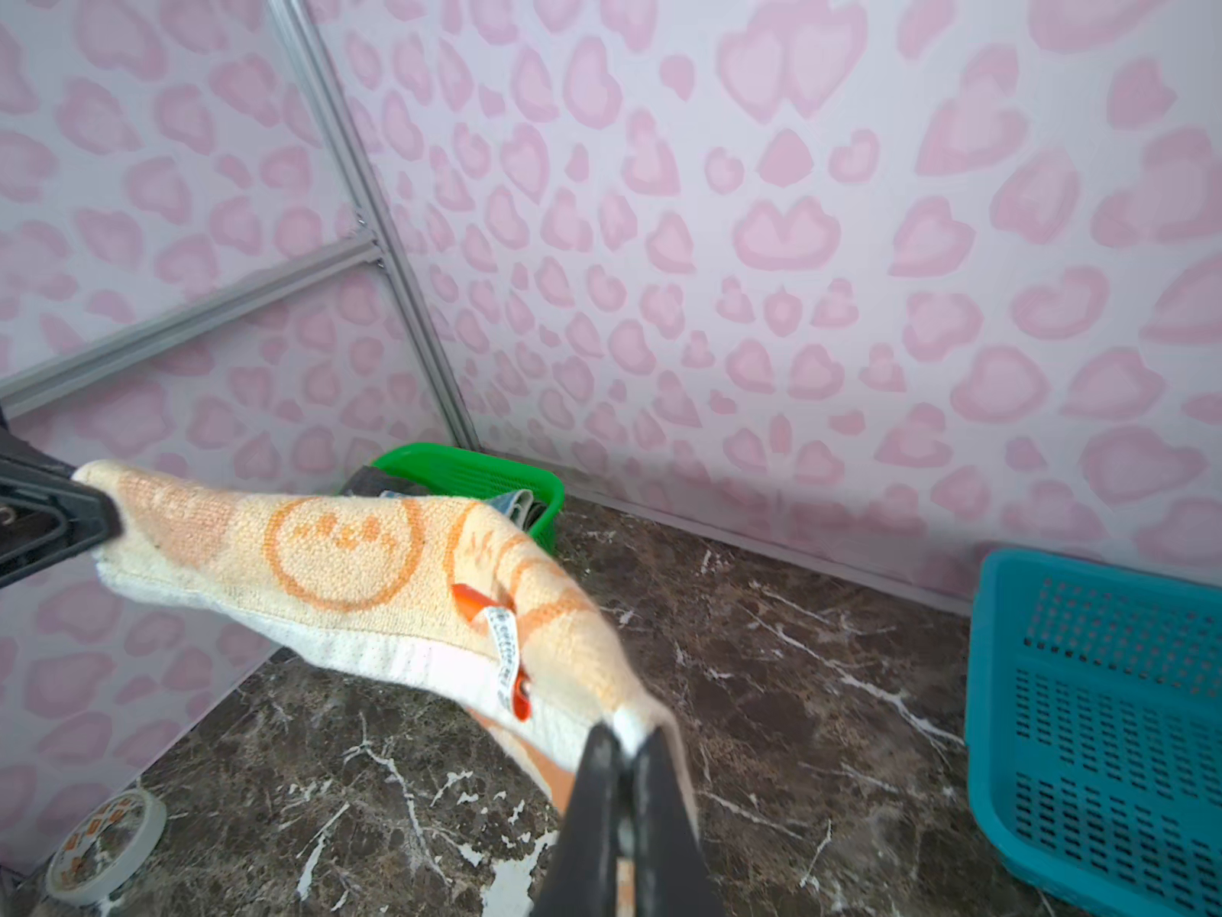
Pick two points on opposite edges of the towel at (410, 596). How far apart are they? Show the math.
Physical size ≈ 6.3 cm
Edge pixels: (371, 677), (459, 498)
Size in the image = √((459 - 371)² + (677 - 498)²) = 199 px
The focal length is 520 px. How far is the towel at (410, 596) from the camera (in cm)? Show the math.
Depth = focal length · physical size / size in the image = 520 · 6.3 / 199 = 16.5 cm
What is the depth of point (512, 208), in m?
0.643
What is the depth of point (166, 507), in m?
0.181
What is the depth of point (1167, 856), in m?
0.381
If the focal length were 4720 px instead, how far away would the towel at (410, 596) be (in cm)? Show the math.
Depth = focal length · physical size / size in the image = 4720 · 6.3 / 199 = 149.4 cm
